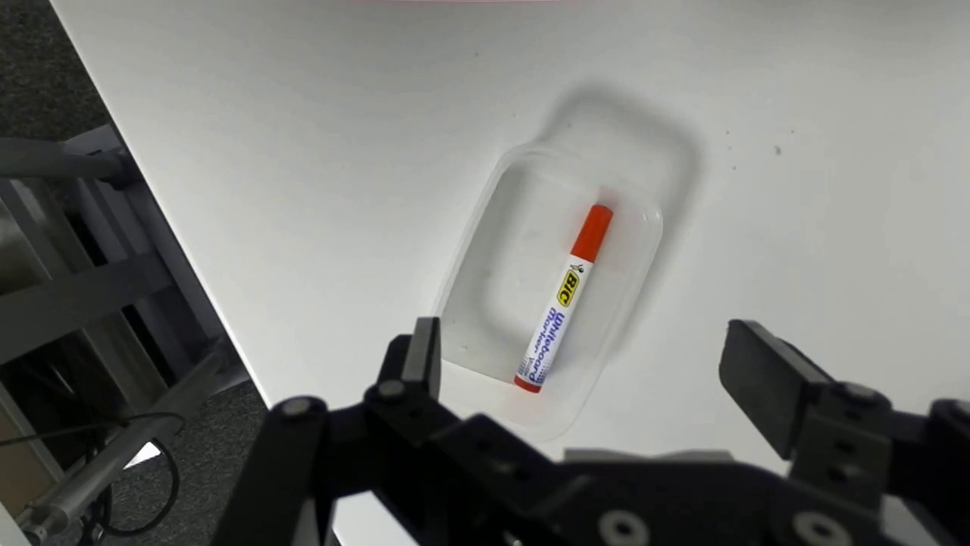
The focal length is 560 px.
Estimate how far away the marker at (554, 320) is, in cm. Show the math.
Real span ~ 12.9 cm
Opposite edges: (524, 389), (605, 206)
Span in the image = sqrt((605 - 524)**2 + (389 - 206)**2) = 200 px
Distance = focal length * real span / span in the image = 560 * 12.9 / 200 = 36.1 cm
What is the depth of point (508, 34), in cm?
33.8
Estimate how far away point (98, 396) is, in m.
0.858
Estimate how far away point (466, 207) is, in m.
0.354
